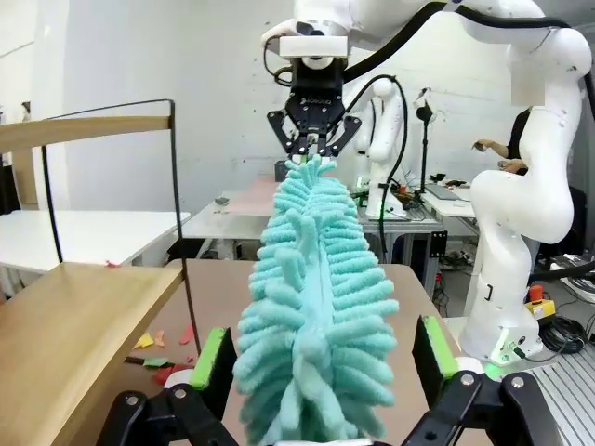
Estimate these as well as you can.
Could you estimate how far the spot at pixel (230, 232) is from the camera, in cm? Around 168.4 cm.
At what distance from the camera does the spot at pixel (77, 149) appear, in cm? Estimated at 148.4 cm.
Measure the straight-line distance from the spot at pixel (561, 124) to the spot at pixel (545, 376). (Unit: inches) Just about 20.2 in.
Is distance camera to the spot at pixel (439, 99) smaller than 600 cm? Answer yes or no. Yes.
